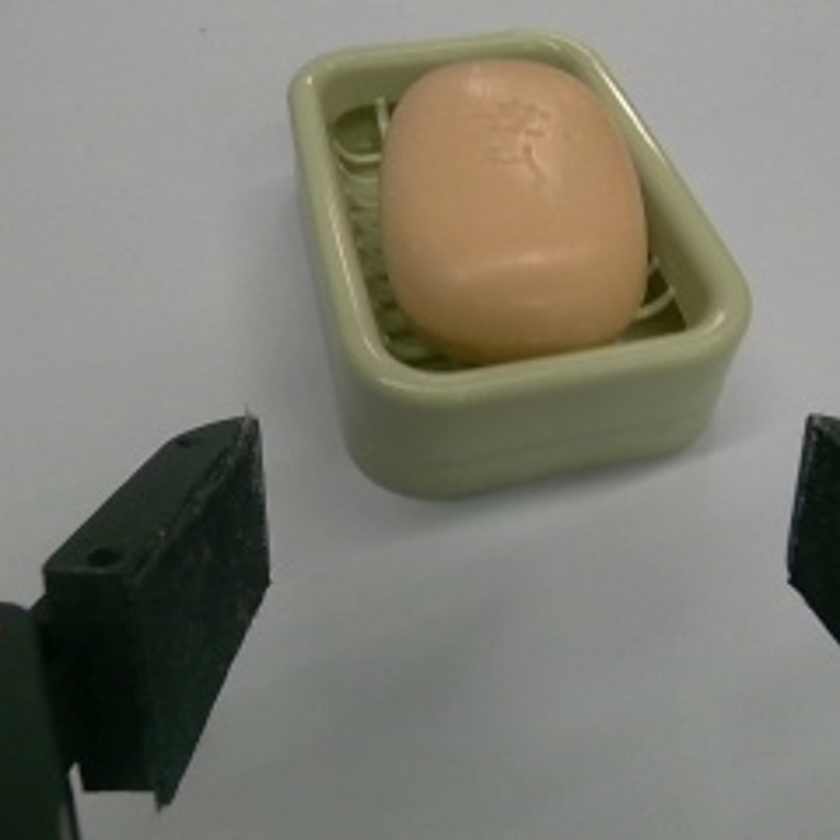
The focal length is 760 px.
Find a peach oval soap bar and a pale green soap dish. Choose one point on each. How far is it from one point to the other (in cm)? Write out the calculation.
Peach oval soap bar: pixel (512, 204), depth ≈ 14.9 cm
Pale green soap dish: pixel (456, 428), depth ≈ 14.5 cm
Offset across the image ≈ 4.5 cm
Depth offset = 14.9 − 14.5 = 0.4 cm
Distance = √(offset across the image² + depth offset²) = √(4.5² + 0.4²) = 4.5 cm
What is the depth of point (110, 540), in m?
0.071
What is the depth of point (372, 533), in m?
0.157
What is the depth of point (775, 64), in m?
0.260
